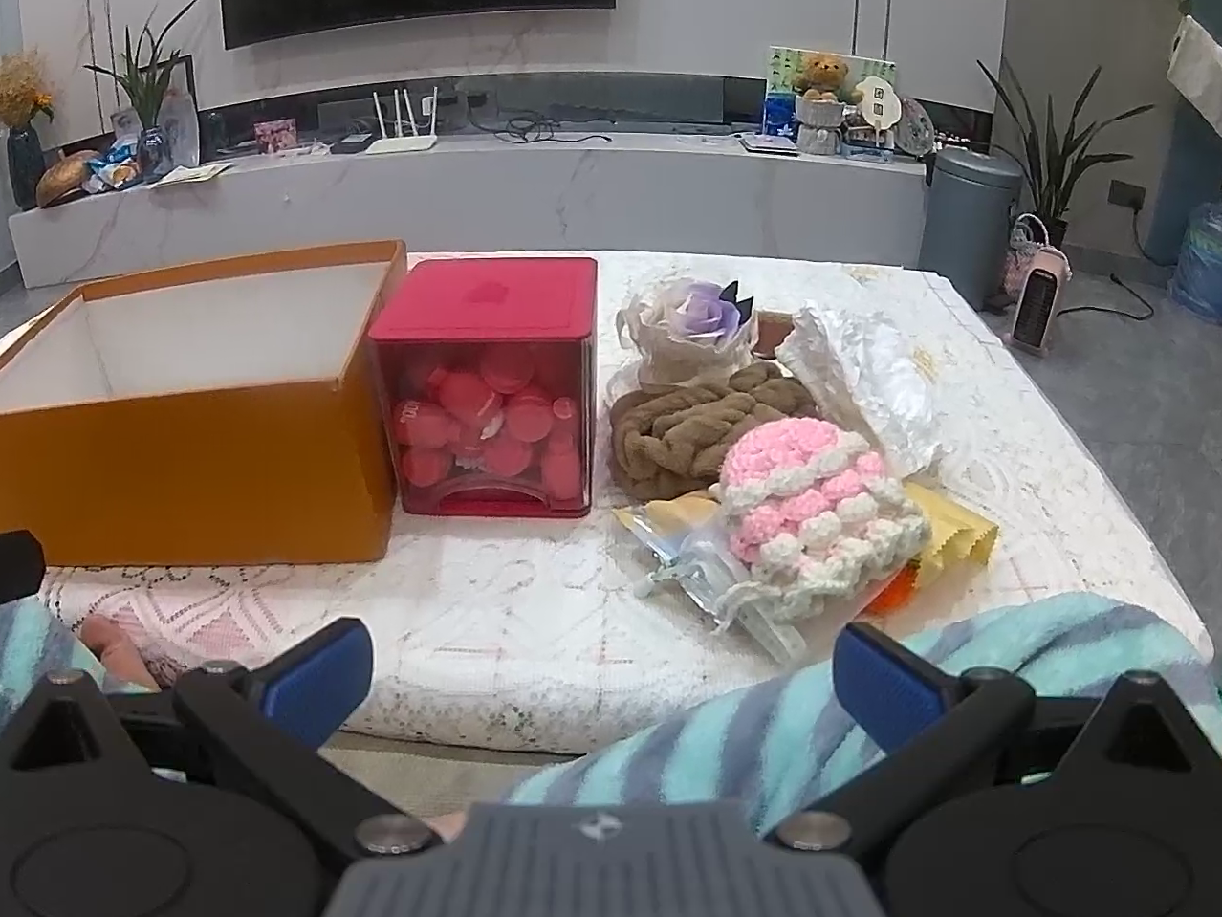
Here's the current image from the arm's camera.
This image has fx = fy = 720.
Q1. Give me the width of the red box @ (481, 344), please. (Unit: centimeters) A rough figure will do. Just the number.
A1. 11

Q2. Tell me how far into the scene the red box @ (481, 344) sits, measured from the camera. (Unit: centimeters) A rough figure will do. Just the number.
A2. 36

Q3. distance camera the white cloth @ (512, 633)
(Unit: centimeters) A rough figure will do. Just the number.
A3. 34

